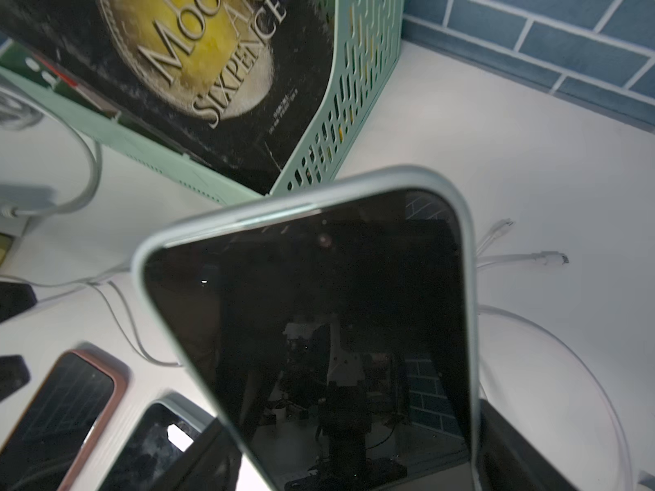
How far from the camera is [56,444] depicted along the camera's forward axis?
26.3cm

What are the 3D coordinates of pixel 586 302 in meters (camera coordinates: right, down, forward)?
(0.252, 0.052, 0.245)

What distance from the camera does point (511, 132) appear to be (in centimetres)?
31.0

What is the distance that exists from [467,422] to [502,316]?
0.217m

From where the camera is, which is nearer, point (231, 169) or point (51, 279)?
point (231, 169)

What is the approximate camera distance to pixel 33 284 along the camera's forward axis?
1.060 feet

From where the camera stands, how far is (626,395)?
8.60 inches

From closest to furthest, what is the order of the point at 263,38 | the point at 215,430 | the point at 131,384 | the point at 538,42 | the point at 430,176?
the point at 430,176 < the point at 215,430 < the point at 263,38 < the point at 131,384 < the point at 538,42

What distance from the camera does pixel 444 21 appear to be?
1.120 feet

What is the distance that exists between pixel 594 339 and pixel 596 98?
0.273 meters

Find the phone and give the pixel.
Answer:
(314,318)

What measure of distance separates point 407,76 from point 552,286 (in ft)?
0.925

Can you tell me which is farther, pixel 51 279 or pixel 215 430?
pixel 51 279

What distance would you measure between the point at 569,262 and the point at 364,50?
0.281 m

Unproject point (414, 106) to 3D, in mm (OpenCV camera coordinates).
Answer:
(108, -158, 334)

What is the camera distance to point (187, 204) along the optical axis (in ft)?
1.089

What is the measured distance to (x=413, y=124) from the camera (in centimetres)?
32.7

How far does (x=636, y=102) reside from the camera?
0.295 metres
